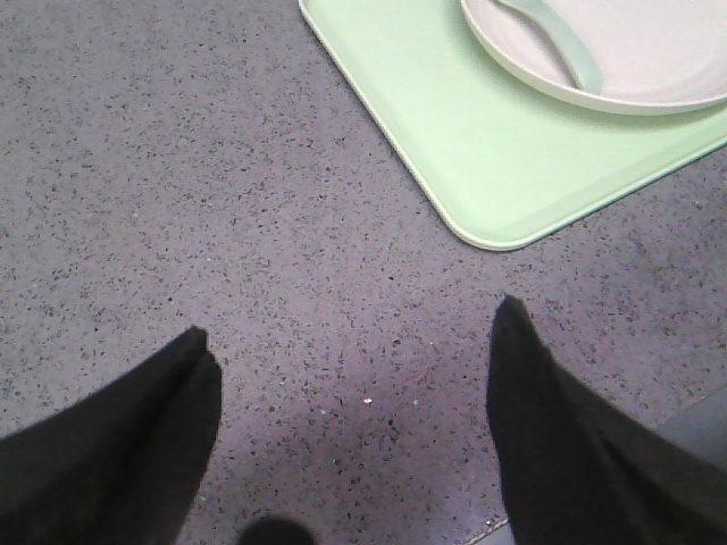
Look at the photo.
Give the 3D distance separating the point at x=336, y=324 and the point at x=117, y=499. I need it in cm.
Between the point at x=336, y=324 and the point at x=117, y=499, the distance is 22.9 centimetres.

Estimate how far the point at x=401, y=439 lies from the point at x=245, y=47 in the physical scene. I need it in cm.
The point at x=245, y=47 and the point at x=401, y=439 sit about 29.3 centimetres from each other.

Camera distance of the point at x=116, y=48 in cm?
The point at x=116, y=48 lies at roughly 40.9 centimetres from the camera.

